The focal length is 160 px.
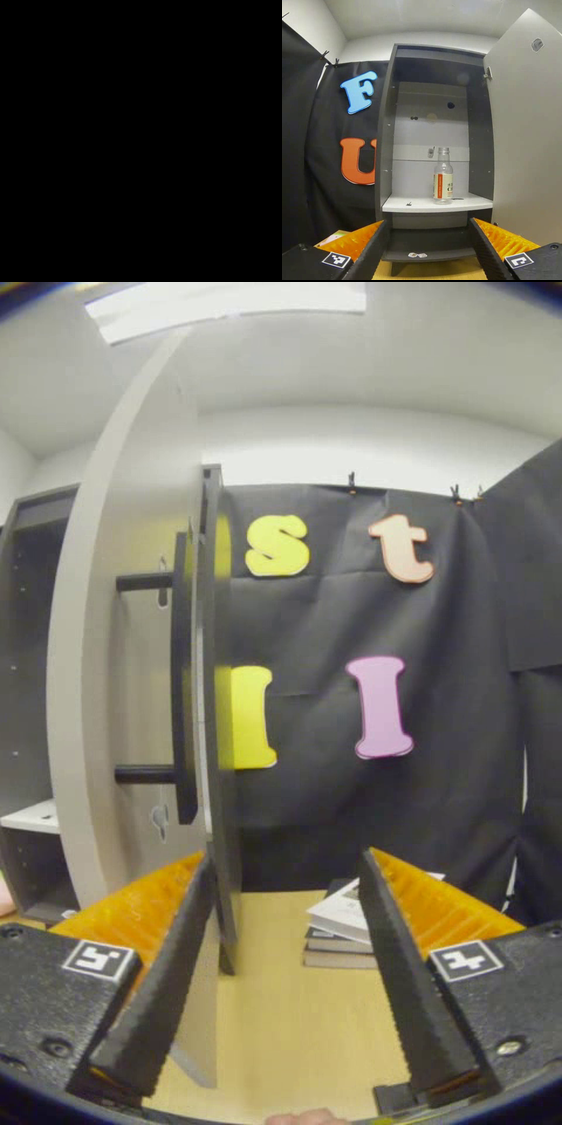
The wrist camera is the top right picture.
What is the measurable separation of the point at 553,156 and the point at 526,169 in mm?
87

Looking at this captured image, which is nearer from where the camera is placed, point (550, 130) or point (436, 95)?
point (550, 130)

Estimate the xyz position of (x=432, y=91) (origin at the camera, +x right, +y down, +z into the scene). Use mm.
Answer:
(47, -259, 734)

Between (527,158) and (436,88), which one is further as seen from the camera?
(436,88)

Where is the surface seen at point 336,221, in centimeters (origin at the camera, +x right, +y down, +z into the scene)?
(-53.4, 54.5, 75.9)

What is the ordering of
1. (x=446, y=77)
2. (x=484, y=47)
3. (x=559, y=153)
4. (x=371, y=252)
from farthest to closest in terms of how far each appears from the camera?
(x=484, y=47) > (x=446, y=77) > (x=559, y=153) > (x=371, y=252)

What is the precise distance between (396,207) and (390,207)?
15 millimetres

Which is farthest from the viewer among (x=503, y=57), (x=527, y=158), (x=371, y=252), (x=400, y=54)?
(x=400, y=54)

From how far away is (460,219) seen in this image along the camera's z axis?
616 millimetres

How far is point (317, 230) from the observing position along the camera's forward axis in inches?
28.00

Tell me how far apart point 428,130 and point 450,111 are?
0.144 meters

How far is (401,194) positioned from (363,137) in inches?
16.84

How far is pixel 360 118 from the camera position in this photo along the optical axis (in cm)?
89.0

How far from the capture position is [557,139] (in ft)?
0.701

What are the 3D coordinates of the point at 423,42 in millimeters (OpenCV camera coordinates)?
(-8, -1289, 1547)

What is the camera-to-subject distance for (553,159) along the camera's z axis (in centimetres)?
21.8

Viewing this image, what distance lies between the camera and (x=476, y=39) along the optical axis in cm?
155.5

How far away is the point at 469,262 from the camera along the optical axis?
0.440 meters

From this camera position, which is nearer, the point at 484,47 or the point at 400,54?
the point at 400,54

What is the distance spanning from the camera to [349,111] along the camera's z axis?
902 millimetres

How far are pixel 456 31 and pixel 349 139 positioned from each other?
1.911m

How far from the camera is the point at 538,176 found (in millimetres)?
252

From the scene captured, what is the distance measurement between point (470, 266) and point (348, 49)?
2.383 metres
